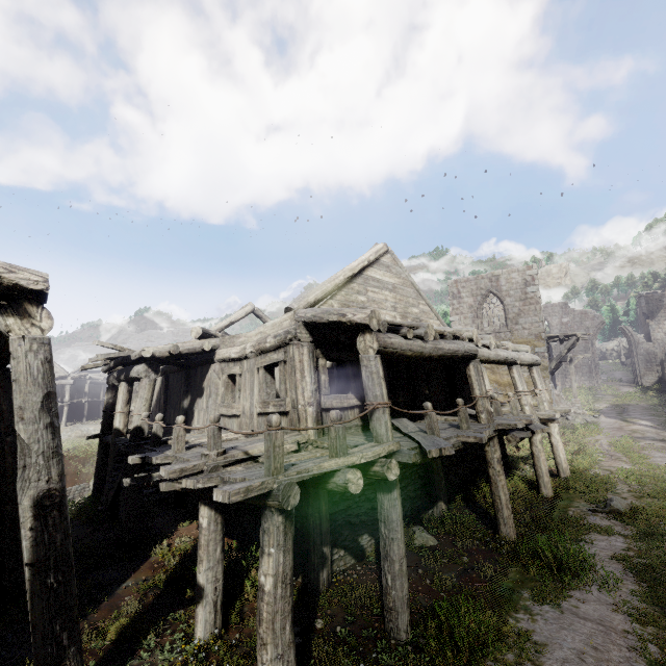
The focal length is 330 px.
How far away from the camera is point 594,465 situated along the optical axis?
14156 millimetres

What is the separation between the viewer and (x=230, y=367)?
10.5 meters

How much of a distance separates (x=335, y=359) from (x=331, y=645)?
5.55 metres

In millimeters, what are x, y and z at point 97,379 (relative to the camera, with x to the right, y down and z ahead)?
(-29109, 5719, 41125)

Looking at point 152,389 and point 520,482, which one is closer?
point 152,389

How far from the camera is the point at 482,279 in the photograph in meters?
25.0

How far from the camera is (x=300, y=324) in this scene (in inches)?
320

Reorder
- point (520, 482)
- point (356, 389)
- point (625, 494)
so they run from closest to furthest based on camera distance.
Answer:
point (356, 389)
point (625, 494)
point (520, 482)

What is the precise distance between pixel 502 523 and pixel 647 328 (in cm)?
4379

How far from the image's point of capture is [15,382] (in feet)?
13.9

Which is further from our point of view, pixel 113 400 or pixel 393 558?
pixel 113 400

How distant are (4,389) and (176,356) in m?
3.98

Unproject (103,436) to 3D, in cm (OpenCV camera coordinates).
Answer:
(-828, 374, 1202)

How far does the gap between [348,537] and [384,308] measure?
6791 millimetres

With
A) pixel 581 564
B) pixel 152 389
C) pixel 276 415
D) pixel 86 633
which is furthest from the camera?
pixel 152 389

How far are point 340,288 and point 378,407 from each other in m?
4.77

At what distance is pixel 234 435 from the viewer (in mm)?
8555

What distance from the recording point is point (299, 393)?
7.61 m

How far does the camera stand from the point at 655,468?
13.3m

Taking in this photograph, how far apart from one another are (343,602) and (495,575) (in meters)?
3.32

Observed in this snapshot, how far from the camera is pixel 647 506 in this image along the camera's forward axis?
9383 mm

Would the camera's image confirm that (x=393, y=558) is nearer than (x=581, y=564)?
Yes

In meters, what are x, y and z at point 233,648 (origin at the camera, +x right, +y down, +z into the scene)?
(-1.55, 4.93, 5.20)
